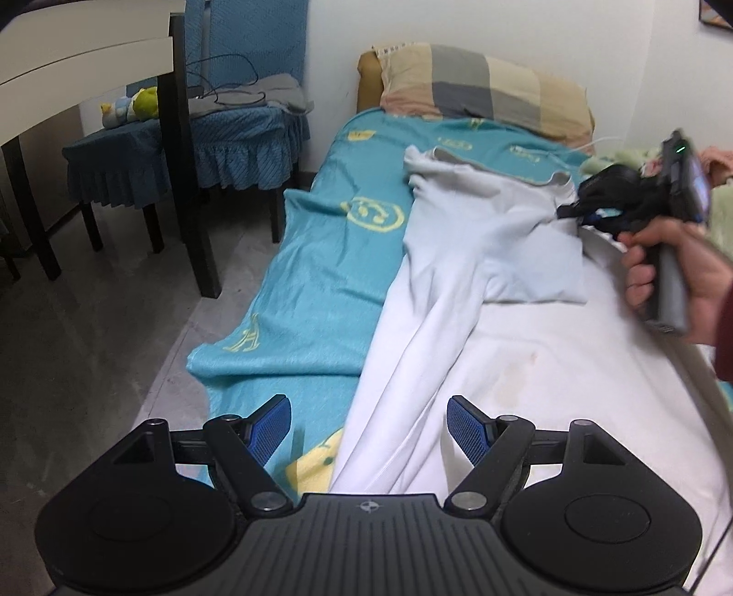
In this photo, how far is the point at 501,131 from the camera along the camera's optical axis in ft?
2.38

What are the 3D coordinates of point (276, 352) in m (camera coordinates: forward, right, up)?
(0.238, -0.066, -0.022)

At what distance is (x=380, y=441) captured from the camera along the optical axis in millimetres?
159

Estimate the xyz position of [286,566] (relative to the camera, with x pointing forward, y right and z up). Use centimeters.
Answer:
(4.3, -1.3, -3.9)

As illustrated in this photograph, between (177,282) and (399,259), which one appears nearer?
(399,259)

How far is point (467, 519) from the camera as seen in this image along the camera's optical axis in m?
0.05

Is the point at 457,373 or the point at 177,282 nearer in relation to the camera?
the point at 457,373

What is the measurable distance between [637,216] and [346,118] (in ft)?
3.62

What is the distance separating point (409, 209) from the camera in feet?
1.28

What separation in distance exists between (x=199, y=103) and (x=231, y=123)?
0.517ft

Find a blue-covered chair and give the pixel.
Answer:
(238,124)

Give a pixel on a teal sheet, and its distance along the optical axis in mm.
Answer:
(316, 294), 283 mm

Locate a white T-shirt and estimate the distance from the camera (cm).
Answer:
(527,263), 29.6 cm

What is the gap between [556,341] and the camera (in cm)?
23.5

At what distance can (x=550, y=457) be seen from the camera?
0.291 feet

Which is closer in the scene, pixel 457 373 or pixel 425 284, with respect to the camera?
pixel 457 373

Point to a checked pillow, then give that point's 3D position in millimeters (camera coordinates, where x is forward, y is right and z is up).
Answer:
[486, 87], at (759, 334, 664)

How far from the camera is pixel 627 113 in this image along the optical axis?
872mm

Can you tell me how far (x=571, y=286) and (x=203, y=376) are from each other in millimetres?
335

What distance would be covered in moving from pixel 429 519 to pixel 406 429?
0.11 metres

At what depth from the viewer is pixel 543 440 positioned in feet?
0.29
